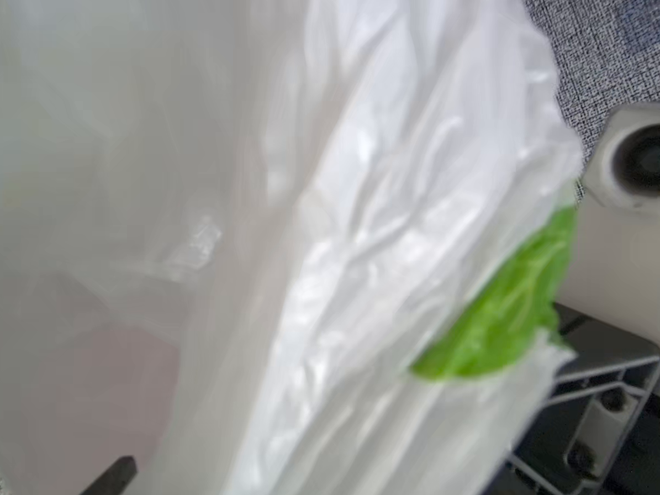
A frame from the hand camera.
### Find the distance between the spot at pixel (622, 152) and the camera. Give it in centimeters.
It's about 13.1 centimeters away.

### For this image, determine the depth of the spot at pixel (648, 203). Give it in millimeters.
Somewhere near 130 millimeters.

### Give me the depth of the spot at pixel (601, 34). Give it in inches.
About 21.6 inches from the camera.

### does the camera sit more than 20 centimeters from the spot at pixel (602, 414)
Nope

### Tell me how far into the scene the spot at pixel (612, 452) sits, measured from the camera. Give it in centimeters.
I'd say 11.8 centimeters.

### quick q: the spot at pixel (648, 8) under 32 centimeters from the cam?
Nope

